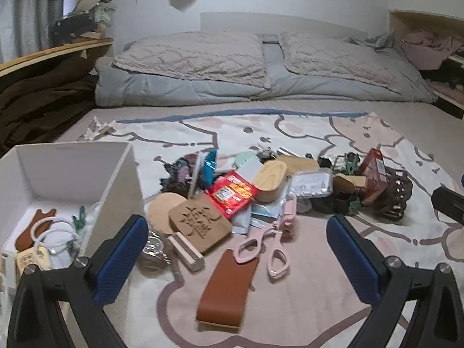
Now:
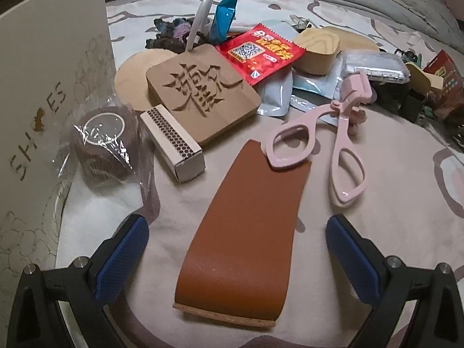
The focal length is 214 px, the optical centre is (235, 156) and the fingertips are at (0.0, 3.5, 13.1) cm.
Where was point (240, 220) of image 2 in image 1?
[222, 286]
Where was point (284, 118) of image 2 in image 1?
[246, 234]
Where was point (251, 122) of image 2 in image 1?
[228, 238]
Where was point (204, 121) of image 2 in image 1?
[203, 241]
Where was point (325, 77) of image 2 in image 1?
[274, 201]
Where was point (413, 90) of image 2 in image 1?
[342, 192]
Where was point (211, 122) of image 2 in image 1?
[206, 241]
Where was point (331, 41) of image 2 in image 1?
[279, 173]
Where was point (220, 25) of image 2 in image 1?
[207, 175]
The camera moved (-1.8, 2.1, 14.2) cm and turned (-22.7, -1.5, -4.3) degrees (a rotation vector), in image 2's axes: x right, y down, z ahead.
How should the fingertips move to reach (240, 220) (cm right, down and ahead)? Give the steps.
Match in image 1: (222, 286)
Lens distortion: too large to triangulate
Estimated depth ≈ 9.9 cm
Right of the camera = (x − centre x) × depth / focal length = (240 − 235) × 9.9 / 214 = 0.2 cm
Down from the camera = (y − centre y) × depth / focal length = (220 − 156) × 9.9 / 214 = 3.0 cm
From the fingertips = (right, down, depth) − fingertips = (0.2, 3.0, 9.9) − (0.0, 3.5, 13.1) = (0.2, -0.5, -3.2) cm
Between the fingers? maybe
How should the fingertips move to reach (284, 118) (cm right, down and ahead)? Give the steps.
Match in image 1: (246, 234)
Lens distortion: small
Without the rotation = (246, 234) rotated by (22.7, 1.5, 4.3) degrees = (248, 147)
Disparity in x = 248 − 284 = -36 px
Pixels from centre = 248 − 235 = 13 px
Depth = (focal length × move right − pixels from centre × move ahead) / disparity = (214 × (-1.8) − 13 × 14.2) / (-36) = (-385.2 − 184.6) / (-36) = -569.8 / (-36) = 15.8 cm
Right of the camera = (x − centre x) × depth / focal length = (284 − 235) × 15.8 / 214 = 3.6 cm
Down from the camera = (y − centre y) × depth / focal length = (118 − 156) × 15.8 / 214 = -2.8 cm
From the fingertips = (right, down, depth) − fingertips = (3.6, -2.8, 15.8) − (0.0, 3.5, 13.1) = (3.6, -6.3, 2.7) cm
Between the fingers? no
